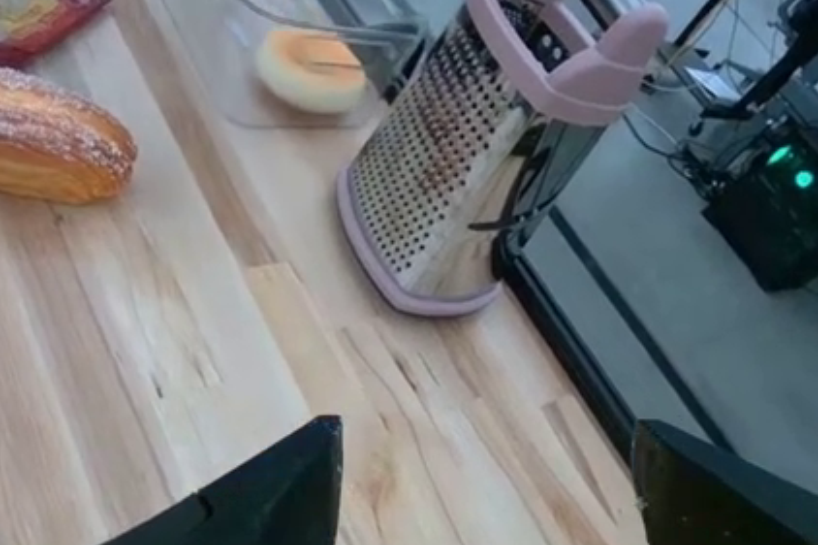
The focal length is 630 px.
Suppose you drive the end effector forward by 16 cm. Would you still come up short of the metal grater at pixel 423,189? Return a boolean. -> true
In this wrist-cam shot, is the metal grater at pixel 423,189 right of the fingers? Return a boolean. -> false
